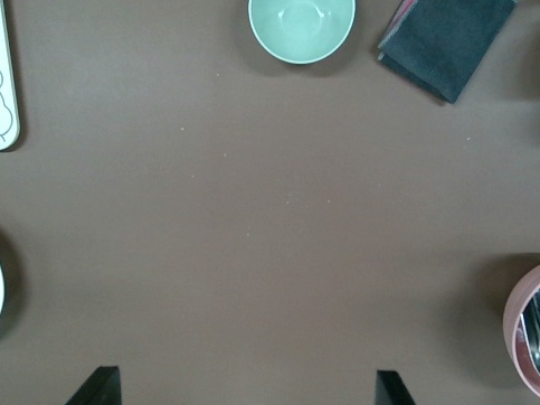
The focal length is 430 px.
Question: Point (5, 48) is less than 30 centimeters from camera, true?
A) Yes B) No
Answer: B

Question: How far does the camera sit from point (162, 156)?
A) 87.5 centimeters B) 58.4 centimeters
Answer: B

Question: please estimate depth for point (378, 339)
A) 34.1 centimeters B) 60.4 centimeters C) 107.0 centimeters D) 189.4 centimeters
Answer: B

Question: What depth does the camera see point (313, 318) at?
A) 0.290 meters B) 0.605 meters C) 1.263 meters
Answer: B

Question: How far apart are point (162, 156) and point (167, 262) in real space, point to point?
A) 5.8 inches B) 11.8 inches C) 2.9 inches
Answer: A

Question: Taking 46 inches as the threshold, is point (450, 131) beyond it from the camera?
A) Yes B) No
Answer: B

